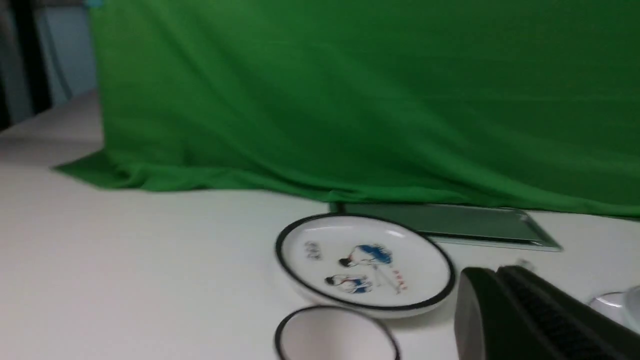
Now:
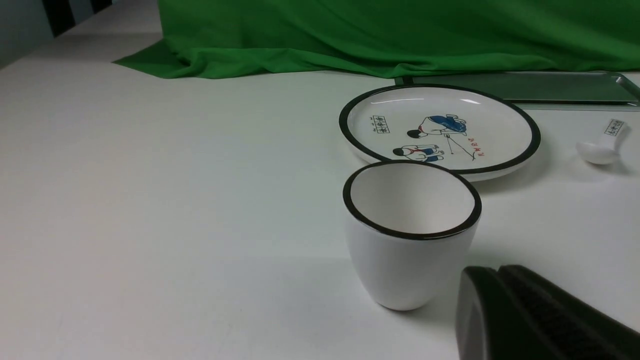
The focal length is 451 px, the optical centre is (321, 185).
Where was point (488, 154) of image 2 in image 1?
[411, 288]
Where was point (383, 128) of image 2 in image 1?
[316, 255]
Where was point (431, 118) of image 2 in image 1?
[360, 247]
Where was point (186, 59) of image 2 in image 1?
[126, 172]
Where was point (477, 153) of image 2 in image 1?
[401, 286]
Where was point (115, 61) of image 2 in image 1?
[53, 166]
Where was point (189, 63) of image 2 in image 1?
[129, 176]
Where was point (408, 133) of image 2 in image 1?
[339, 261]
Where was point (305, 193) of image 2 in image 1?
[235, 325]
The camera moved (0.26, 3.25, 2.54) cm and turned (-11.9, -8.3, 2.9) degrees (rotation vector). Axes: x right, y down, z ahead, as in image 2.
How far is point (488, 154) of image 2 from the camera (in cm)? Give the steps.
Same point in image 1: (411, 288)
Lens distortion: small
Corrected for the turn = (411, 288) rotated by (11.9, 8.3, -2.9) degrees = (481, 188)
Parallax in y = 188 − 154 = 34 px
Pixels from centre = 188 − 185 = 3 px
Depth = (focal length × move down − pixels from centre × move ahead) / parallax = (451 × 3.25 − 3 × 2.54) / 34 = (1465.75 − 7.62) / 34 = 1458.13 / 34 = 42.9 cm
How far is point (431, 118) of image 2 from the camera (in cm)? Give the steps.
Same point in image 1: (360, 247)
Lens distortion: small
Corrected for the turn = (360, 247) rotated by (11.9, 8.3, -2.9) degrees = (428, 149)
Parallax in y = 149 − 118 = 31 px
Pixels from centre = 149 − 185 = -36 px
Depth = (focal length × move down − pixels from centre × move ahead) / parallax = (451 × 3.25 − (-36) × 2.54) / 31 = (1465.75 − (-91.44)) / 31 = 1557.19 / 31 = 50.2 cm
